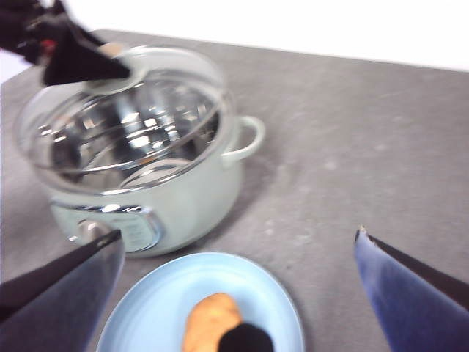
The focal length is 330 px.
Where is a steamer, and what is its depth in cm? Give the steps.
Position in the image: (191, 193)
Edges: (50, 201), (233, 105)
Size in pixels = sqrt((233 - 50)^2 + (201 - 105)^2) = 207 px
Physical size ≈ 22.7 cm
Distance = focal length * physical size / size in pixels = 330 * 22.7 / 207 = 36.2 cm
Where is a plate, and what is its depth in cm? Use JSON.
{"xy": [157, 301], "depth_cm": 37.0}
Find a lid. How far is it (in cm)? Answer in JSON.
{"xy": [133, 118], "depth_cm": 48.1}
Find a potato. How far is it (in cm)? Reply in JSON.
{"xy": [211, 321], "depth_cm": 29.9}
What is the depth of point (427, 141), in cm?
51.9
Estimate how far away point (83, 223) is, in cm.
33.9
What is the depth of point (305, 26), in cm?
71.5
